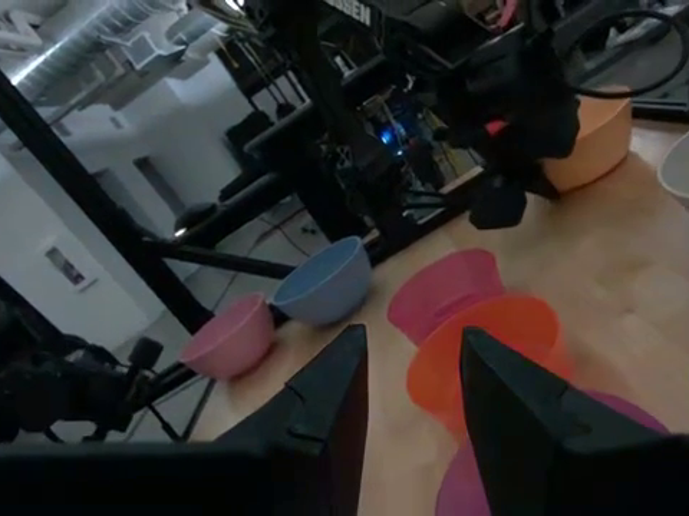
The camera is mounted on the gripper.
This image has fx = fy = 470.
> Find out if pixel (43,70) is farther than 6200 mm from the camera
nope
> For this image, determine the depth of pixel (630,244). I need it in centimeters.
40.2 cm
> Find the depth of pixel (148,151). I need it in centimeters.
484.2 cm
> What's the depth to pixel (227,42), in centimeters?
479.5 cm
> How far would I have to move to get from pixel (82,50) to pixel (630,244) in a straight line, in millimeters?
4924 mm
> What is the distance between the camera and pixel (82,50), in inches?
164.6 in
